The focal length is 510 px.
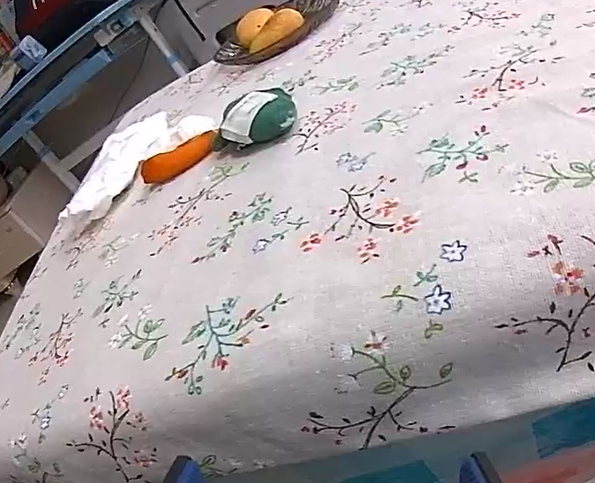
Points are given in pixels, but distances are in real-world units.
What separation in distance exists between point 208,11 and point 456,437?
1311 mm

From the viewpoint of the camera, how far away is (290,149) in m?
0.29

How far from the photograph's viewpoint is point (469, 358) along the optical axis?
6.05 inches

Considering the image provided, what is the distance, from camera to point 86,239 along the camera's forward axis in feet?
1.24

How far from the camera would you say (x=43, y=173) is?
163.2cm

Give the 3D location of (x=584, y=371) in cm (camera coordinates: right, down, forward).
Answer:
(10.0, 4.2, 15.1)

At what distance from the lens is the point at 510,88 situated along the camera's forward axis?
8.84 inches

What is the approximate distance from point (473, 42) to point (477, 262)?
0.20 meters

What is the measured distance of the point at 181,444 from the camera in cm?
19.1

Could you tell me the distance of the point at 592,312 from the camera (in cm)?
13.9

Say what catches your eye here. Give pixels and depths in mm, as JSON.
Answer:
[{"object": "counter", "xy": [414, 243], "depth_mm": 173}]

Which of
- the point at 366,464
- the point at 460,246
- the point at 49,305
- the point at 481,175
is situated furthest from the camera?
the point at 49,305

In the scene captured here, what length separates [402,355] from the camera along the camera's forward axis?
0.16 meters

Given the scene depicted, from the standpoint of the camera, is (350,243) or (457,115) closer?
(350,243)

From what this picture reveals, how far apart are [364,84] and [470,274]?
7.84 inches

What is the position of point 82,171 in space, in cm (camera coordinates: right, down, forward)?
(-78.5, -28.2, 173.3)

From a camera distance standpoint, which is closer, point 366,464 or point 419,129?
point 366,464

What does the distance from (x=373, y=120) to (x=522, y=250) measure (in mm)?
143
